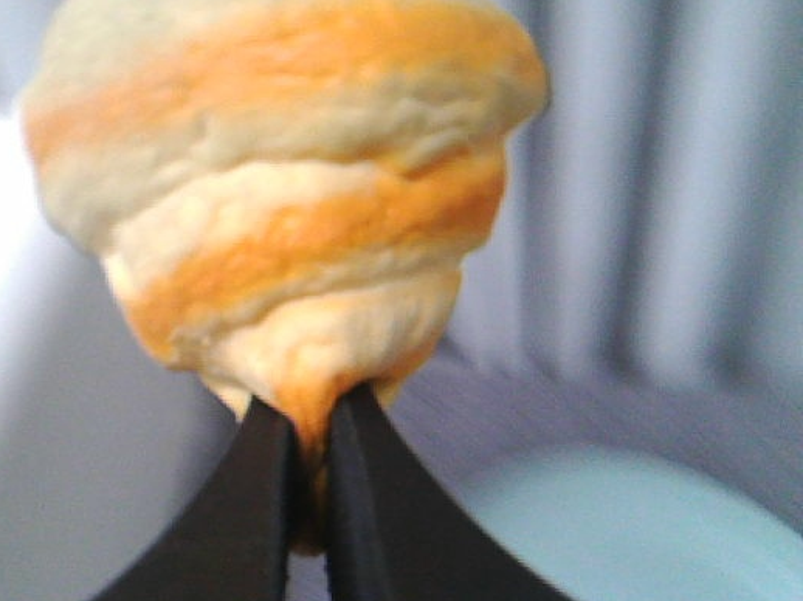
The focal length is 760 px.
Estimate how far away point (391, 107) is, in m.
0.098
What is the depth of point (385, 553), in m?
0.069
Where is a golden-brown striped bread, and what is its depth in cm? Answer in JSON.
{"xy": [278, 95], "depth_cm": 9.5}
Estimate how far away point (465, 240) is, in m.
0.111
